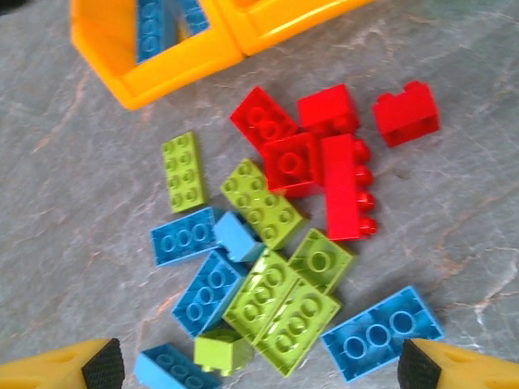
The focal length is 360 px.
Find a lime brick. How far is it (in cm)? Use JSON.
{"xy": [270, 213], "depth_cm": 25.1}
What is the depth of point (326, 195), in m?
0.220
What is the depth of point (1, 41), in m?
0.488
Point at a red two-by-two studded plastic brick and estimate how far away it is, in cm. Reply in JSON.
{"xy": [259, 118], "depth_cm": 26.4}
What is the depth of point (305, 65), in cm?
26.8
